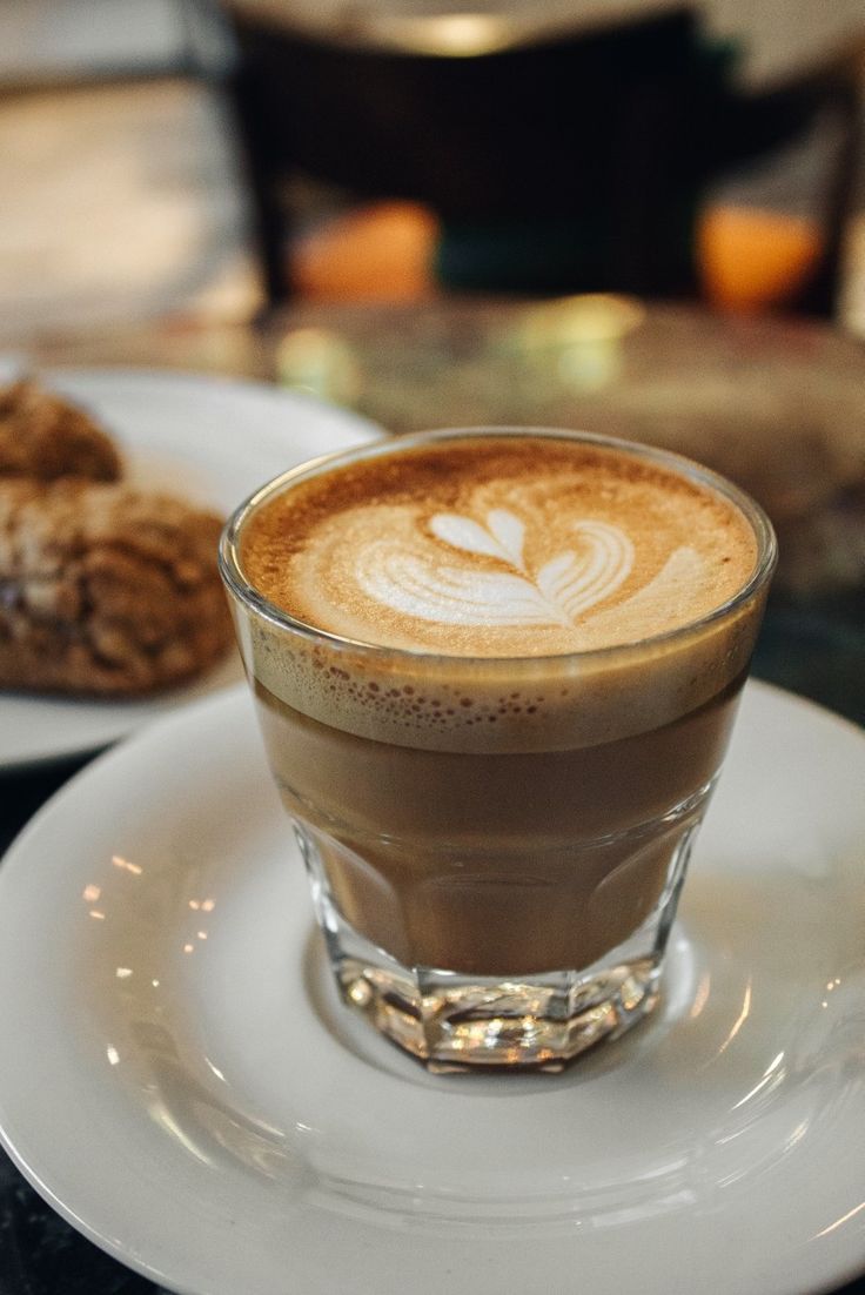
Point (441, 935) sits 276 mm from the camera.
From the viewpoint of this photo, the glass faceted base at (497, 1001) is 280 mm away.
The glass cup at (490, 817) sits 253 mm from the camera.
From where the picture was taken, point (688, 1059) is about 263 mm away.
The distance between the camera and point (129, 937) comes out to 282 mm.
The distance between the lens and point (219, 1045) is 266 mm.
